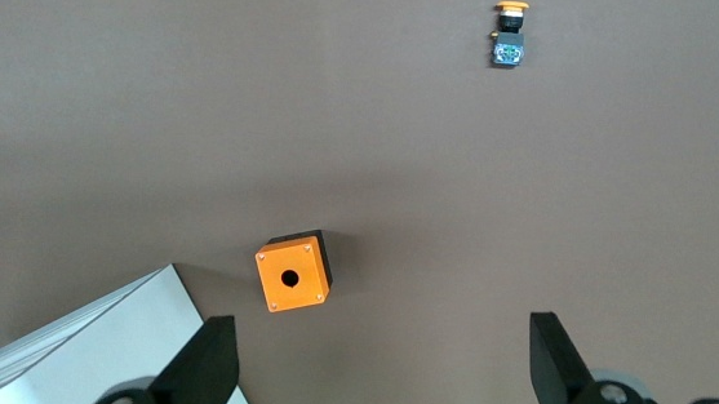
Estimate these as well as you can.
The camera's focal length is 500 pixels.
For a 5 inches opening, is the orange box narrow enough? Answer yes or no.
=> Yes
